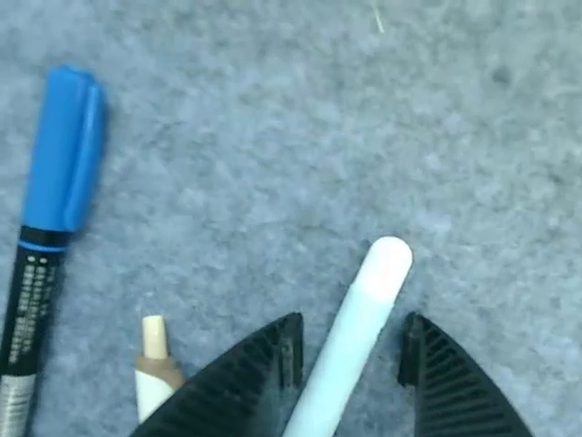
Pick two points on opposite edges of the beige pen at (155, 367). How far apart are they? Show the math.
Real size ≈ 1.1 cm
Endpoints: (135, 369), (176, 366)
Size in pixels = √((176 - 135)² + (369 - 366)²) = 41 px
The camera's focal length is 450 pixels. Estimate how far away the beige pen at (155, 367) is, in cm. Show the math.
Distance = focal length × real size / size in pixels = 450 × 1.1 / 41 = 12.1 cm
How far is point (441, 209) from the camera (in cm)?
11.8
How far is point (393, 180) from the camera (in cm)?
11.8
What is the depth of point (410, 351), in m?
0.109
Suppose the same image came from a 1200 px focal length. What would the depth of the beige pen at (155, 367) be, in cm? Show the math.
Distance = focal length × real size / size in pixels = 1200 × 1.1 / 41 = 32.2 cm
